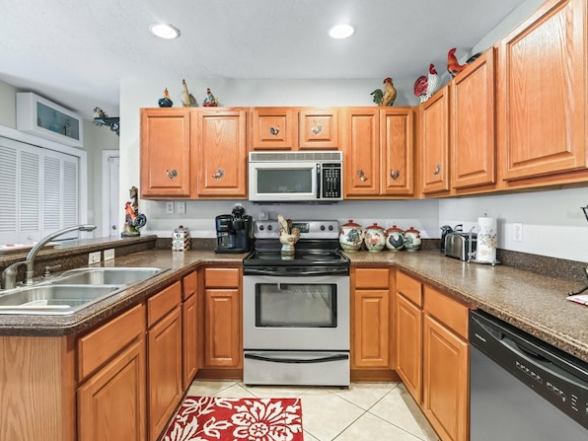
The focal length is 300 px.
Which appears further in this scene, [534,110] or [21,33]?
[21,33]

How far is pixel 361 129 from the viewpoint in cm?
249

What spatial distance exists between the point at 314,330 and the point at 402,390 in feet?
2.40

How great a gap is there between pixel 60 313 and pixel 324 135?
208cm

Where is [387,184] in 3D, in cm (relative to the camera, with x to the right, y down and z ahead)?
(77, -30, 253)

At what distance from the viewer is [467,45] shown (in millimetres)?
2241

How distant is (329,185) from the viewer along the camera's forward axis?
2427 mm

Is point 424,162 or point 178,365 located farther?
point 424,162

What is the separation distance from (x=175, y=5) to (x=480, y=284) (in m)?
2.23

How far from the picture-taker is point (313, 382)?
2093 millimetres

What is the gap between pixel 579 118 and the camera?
1.10 m

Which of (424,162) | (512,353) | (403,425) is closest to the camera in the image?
(512,353)

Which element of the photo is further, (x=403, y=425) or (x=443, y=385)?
(x=403, y=425)

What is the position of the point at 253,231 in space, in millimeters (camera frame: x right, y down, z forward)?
(-360, 92, 2642)

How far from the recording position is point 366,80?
278cm

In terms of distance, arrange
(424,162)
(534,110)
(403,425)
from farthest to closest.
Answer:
(424,162), (403,425), (534,110)

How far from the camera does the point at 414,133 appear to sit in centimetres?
250

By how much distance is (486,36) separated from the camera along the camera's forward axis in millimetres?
2094

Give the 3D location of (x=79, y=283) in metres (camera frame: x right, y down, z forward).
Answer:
(-1.18, 0.35, 1.65)

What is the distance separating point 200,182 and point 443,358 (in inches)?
81.1

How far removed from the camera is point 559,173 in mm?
1205

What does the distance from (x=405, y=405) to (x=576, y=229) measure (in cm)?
138

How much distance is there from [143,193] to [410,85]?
2.56m
